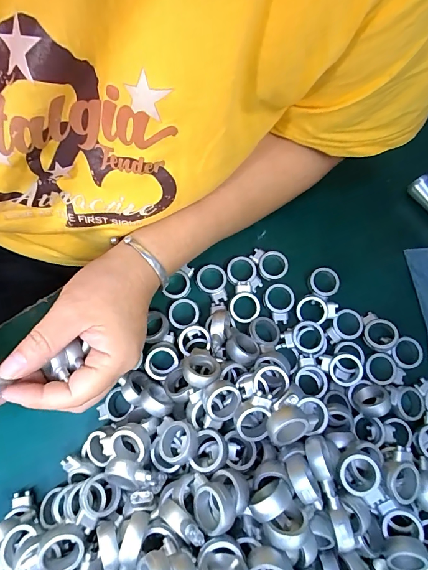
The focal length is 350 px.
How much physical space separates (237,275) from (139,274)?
0.10 metres

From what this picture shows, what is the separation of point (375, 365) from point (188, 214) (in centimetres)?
19.5

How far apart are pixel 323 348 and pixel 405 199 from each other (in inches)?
6.82

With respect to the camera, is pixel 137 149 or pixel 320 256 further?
pixel 320 256

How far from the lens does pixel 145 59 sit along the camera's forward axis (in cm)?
15.4

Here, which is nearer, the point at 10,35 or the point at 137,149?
the point at 10,35

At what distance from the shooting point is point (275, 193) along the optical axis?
27.7 cm

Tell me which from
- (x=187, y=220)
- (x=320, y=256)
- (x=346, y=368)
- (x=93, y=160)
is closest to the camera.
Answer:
(x=93, y=160)

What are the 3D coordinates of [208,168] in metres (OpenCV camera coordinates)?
(-0.003, -0.073, 0.218)

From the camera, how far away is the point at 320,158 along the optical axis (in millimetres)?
276

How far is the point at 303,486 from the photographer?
20.4cm

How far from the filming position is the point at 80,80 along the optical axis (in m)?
0.16

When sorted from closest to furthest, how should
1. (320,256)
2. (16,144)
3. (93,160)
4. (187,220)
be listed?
(16,144) → (93,160) → (187,220) → (320,256)

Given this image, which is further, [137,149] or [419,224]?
[419,224]

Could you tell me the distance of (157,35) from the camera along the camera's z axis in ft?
0.48

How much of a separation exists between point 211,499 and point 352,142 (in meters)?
0.25

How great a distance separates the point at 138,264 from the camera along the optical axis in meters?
0.24

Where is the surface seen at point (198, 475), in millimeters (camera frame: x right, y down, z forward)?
(-10, 120, 219)

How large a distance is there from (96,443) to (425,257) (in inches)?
12.66

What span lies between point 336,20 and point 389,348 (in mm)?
233

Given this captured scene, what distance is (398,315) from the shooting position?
0.981 ft

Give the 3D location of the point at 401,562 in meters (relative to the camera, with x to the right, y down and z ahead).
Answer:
(0.121, 0.179, 0.226)

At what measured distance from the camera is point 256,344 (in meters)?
0.28
